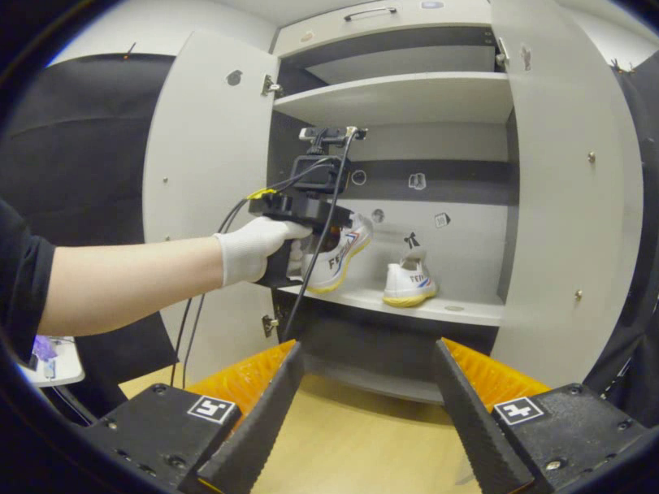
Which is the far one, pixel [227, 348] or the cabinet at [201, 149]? pixel [227, 348]
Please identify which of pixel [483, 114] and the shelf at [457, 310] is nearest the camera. shelf at [457, 310]
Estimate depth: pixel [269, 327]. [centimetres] 55.2
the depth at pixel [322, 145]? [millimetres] 374
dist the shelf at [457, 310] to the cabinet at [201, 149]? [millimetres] 522
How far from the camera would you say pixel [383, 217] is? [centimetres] 67.5
